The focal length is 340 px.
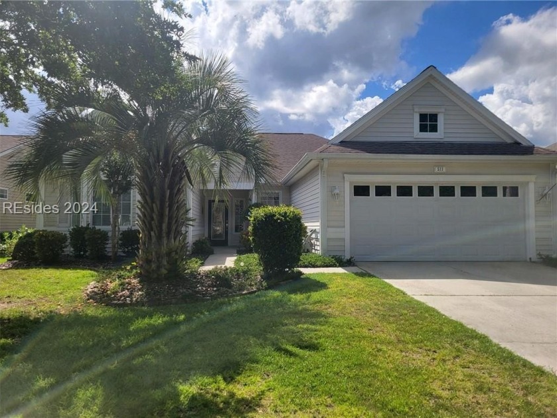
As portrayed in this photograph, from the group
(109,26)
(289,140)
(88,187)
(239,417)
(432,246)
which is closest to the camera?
(239,417)

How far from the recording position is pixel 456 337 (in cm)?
420

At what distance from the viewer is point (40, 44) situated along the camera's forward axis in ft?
18.0

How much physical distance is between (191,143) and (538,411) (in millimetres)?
6446

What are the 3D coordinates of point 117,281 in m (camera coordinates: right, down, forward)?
(-3.43, 1.55, 7.34)

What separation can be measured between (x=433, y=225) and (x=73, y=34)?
32.9 feet

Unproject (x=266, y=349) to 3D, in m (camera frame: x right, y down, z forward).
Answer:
(-0.13, 1.54, 3.77)

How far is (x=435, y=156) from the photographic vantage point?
10106 mm

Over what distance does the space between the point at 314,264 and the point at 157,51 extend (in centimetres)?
637

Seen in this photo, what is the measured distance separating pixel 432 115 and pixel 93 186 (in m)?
10.5

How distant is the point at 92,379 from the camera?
313 centimetres

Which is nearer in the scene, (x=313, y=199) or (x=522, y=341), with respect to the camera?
(x=522, y=341)

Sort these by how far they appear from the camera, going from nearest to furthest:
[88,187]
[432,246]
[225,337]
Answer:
[225,337], [88,187], [432,246]

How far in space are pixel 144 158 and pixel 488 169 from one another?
9928mm

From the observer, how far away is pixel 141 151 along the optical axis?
669 cm

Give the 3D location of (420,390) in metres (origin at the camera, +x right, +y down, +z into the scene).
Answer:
(1.24, 1.58, 3.01)

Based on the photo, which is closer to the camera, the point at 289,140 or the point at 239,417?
the point at 239,417

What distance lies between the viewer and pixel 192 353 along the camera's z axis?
12.1ft

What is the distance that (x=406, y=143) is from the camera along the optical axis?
444 inches

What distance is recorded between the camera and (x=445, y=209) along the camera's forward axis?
10591 mm

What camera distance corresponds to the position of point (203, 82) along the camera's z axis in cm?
653

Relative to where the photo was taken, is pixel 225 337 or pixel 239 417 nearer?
pixel 239 417

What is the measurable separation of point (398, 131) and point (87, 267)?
10.6 meters
